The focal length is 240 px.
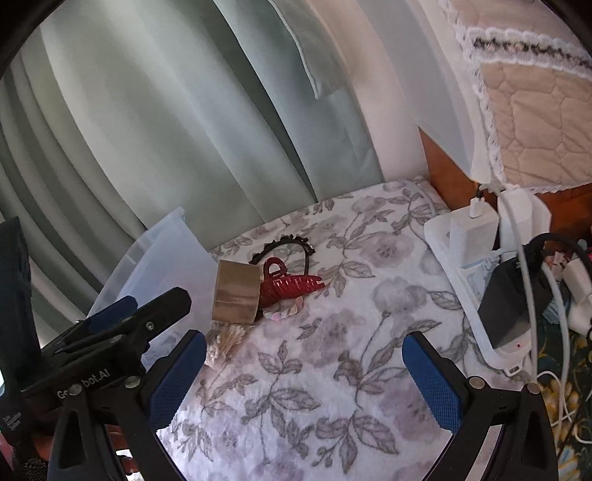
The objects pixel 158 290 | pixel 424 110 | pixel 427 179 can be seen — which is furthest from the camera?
pixel 427 179

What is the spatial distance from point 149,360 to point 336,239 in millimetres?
327

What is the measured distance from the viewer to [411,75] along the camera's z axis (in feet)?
0.708

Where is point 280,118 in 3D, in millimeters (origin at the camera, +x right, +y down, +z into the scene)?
(-26, -194, 338)

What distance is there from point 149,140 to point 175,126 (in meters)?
0.056

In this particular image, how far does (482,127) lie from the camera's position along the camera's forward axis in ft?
0.477

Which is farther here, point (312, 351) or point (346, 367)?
point (312, 351)

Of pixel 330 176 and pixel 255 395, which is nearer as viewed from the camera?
pixel 255 395

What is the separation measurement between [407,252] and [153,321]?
27.9 cm

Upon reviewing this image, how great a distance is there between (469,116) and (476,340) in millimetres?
203

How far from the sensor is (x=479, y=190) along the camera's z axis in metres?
0.145

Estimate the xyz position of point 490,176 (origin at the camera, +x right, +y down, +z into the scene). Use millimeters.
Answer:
(186, -68, 165)

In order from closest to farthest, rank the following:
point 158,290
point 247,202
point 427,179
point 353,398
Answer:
point 353,398
point 158,290
point 427,179
point 247,202

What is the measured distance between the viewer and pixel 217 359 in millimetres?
274

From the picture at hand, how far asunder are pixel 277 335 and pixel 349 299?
0.334 feet

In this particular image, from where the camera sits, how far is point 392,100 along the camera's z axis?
0.315m

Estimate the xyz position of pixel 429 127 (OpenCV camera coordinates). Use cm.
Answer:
(16.9, -15.0, 24.5)

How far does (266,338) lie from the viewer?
0.942 feet

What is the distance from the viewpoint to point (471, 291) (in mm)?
168

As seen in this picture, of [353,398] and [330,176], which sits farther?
[330,176]

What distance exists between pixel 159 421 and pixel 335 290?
25.9 cm

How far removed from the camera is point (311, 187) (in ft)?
1.411

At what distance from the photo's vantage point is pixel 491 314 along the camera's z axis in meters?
0.121
